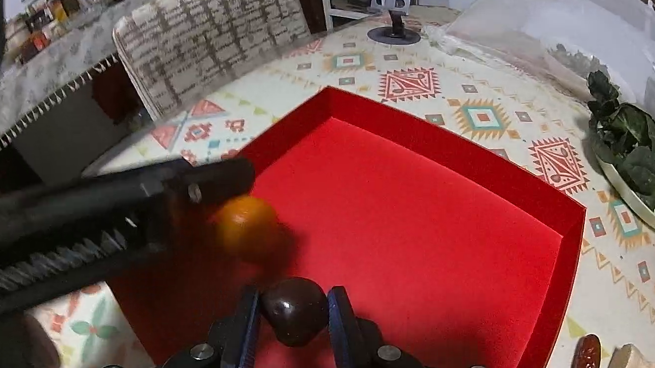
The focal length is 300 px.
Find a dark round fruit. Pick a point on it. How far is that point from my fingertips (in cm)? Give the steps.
Where the fingertips would meet: at (293, 298), depth ≈ 12.9 cm
Dark round fruit: at (296, 309), depth ≈ 11.1 cm
Forward = object depth - fingertip depth = 11.1 - 12.9 = -1.8 cm
Right of the fingertips ≈ 0.1 cm
Down from the fingertips ≈ -0.1 cm
Straight-line distance = √(forward² + right² + down²) = √((-1.8)² + 0.1² + (-0.1)²) = 1.8 cm
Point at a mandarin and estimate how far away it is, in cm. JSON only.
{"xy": [246, 225], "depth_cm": 16.1}
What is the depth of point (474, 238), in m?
0.175
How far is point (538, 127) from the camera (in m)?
0.230
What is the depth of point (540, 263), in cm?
15.2
